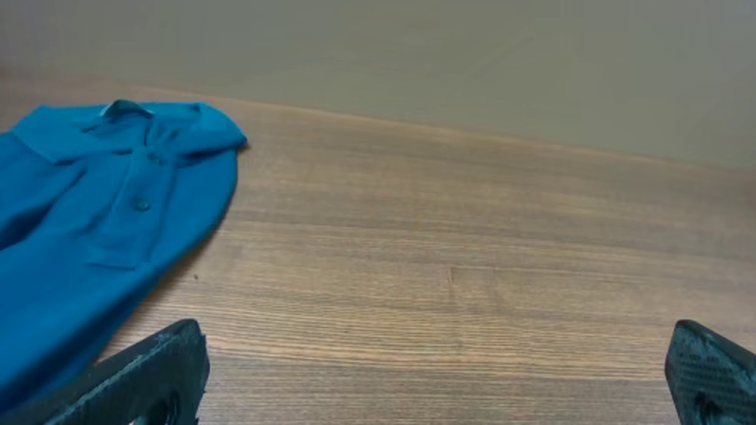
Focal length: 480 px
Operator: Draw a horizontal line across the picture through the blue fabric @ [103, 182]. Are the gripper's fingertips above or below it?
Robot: Below
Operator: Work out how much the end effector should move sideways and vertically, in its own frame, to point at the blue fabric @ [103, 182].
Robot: Left by 26.4cm, down by 9.5cm
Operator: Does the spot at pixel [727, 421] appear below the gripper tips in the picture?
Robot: Yes
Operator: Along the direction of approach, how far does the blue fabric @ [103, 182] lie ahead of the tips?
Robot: 25.7cm
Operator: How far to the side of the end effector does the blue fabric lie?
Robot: Left by 26.4cm
